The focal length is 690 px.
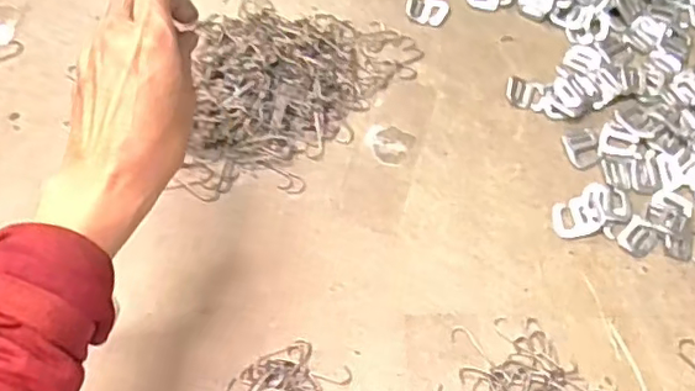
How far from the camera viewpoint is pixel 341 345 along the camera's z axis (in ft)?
1.408

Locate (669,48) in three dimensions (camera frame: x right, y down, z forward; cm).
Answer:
(25.6, -11.7, 53.9)

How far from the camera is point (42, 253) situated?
12.00 inches

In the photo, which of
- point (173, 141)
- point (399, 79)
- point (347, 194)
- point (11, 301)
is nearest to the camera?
point (11, 301)

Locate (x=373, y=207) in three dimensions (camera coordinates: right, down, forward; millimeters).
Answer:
(18, 9, 480)

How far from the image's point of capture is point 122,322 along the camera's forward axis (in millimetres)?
441

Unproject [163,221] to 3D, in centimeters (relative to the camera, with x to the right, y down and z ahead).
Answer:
(-12.6, 1.8, 47.9)

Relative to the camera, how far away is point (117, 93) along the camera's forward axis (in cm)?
34.6

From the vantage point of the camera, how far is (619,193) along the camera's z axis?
1.544 ft

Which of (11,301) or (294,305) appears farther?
(294,305)

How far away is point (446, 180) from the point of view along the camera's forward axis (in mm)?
487

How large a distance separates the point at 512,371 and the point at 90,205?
0.256 meters

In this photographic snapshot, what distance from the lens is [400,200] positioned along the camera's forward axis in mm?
481

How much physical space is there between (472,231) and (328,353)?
12.7cm

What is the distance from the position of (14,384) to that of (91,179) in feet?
0.319

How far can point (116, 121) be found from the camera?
34.3 centimetres

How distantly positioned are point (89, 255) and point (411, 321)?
204 millimetres

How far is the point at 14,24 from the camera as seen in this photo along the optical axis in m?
0.595

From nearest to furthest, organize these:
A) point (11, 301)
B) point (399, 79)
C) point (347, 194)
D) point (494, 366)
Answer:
point (11, 301) < point (494, 366) < point (347, 194) < point (399, 79)

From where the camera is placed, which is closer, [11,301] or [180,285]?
[11,301]

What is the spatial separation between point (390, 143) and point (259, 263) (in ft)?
0.422

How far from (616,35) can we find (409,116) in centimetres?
18.7

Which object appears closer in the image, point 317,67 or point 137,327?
point 137,327
